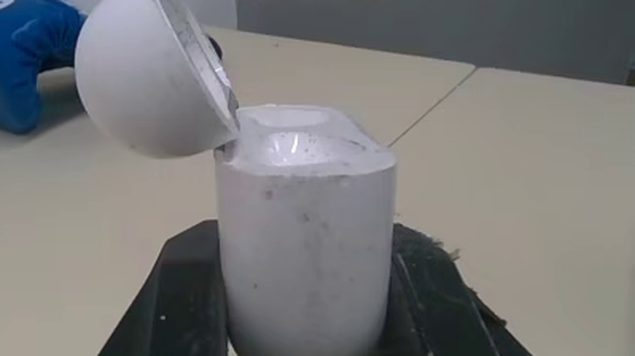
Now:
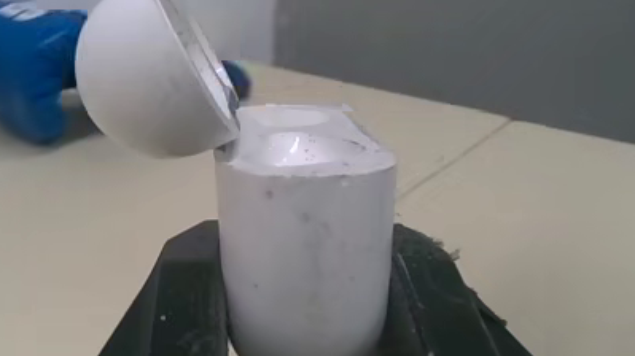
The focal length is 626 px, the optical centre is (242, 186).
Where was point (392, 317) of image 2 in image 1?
on the gripper
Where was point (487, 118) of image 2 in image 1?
[455, 68]
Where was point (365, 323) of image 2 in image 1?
on the gripper
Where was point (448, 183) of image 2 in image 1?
[423, 137]
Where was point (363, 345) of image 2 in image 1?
on the gripper
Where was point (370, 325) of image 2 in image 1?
on the gripper
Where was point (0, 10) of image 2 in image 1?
out of view
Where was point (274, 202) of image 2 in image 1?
moved
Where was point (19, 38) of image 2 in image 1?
out of view
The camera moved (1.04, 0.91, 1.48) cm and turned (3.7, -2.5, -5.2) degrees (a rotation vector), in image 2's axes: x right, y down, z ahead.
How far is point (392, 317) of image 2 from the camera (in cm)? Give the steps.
Match in image 1: it moves with the camera, so can't triangulate
Depth ≈ 7.3 cm
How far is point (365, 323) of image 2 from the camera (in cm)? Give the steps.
Match in image 1: it moves with the camera, so can't triangulate
Depth ≈ 7.2 cm
